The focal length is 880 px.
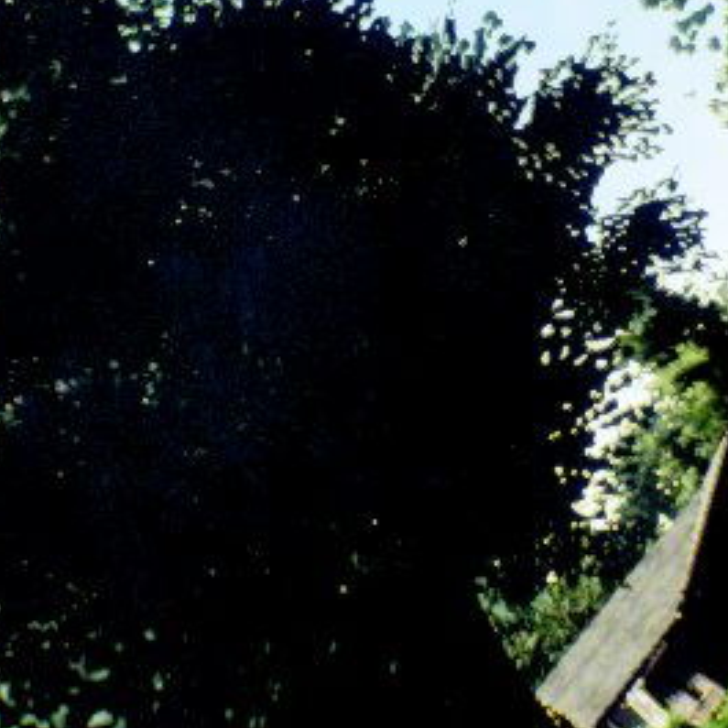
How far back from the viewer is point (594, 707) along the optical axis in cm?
2877

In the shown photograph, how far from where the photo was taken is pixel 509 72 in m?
20.0

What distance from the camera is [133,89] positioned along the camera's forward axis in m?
11.4

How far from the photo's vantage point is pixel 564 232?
2350cm

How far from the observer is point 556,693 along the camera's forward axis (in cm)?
3217

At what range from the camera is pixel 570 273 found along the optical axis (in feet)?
78.7

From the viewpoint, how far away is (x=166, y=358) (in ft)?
41.1
